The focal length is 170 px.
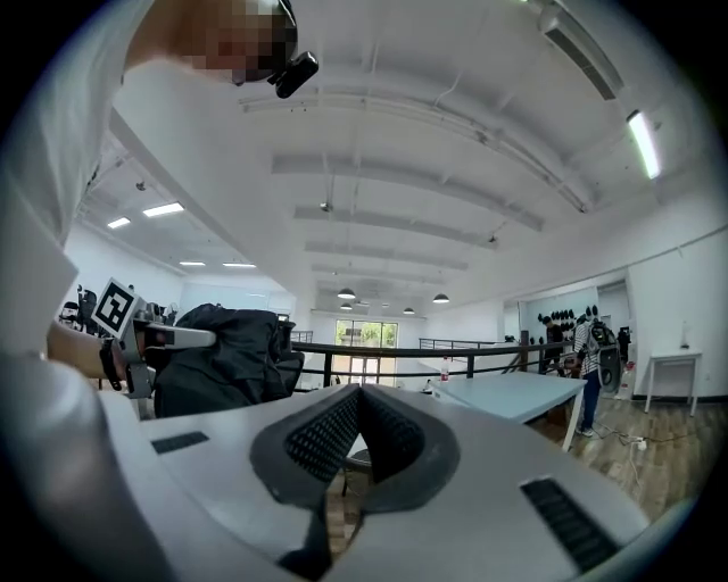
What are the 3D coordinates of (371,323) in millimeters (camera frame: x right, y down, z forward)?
(308, 1126, 7138)

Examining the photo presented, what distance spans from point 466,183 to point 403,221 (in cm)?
162.7

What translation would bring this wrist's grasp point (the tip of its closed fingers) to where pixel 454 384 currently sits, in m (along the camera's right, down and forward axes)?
(0.738, 0.662, 1.107)

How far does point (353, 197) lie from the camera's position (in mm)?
2942

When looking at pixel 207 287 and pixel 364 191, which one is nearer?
pixel 364 191

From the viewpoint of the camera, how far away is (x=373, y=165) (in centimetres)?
232.3

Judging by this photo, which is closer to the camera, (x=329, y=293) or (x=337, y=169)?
(x=337, y=169)

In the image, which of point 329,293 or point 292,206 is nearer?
point 292,206

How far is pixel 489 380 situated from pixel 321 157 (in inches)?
138.45

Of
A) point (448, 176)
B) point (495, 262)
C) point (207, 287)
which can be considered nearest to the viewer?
point (448, 176)

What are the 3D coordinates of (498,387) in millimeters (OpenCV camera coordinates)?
(1039, 699, 1038)

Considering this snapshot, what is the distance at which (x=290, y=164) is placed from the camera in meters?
2.231

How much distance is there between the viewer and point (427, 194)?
9.337ft

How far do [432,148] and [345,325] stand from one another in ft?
20.910

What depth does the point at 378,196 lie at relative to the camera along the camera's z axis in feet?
9.889

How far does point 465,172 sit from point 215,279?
8.015 metres

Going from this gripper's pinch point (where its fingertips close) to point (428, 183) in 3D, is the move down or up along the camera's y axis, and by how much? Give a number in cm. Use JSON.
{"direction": "up", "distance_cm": 193.9}

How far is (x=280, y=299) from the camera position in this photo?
18.720 ft

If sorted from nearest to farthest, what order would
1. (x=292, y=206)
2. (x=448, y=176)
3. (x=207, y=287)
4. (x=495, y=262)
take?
(x=448, y=176) < (x=292, y=206) < (x=495, y=262) < (x=207, y=287)

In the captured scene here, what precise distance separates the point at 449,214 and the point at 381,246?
210.2 cm

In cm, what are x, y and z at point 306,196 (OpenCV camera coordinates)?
(-113.5, -199.0, 303.1)

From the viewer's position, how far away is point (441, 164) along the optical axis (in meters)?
2.133

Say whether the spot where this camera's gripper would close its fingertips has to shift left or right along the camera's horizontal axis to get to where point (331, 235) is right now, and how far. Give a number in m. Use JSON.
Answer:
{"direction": "left", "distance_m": 0.811}

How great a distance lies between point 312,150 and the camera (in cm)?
204.7

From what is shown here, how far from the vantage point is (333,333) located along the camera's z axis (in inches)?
271.19

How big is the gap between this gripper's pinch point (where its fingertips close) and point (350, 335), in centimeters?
701.7

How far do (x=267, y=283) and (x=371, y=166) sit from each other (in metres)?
5.046
